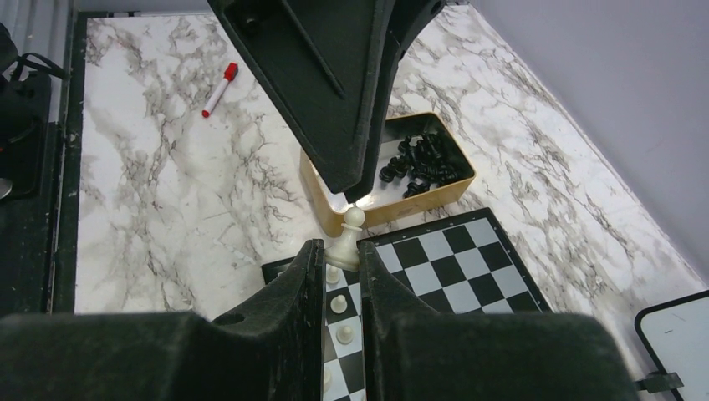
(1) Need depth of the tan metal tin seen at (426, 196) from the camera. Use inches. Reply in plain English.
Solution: Approximately 16.3 inches.
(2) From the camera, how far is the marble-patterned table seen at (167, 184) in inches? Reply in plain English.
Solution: Approximately 16.5 inches.
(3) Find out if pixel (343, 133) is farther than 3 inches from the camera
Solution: Yes
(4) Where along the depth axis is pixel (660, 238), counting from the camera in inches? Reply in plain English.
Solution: It's about 19.4 inches away.
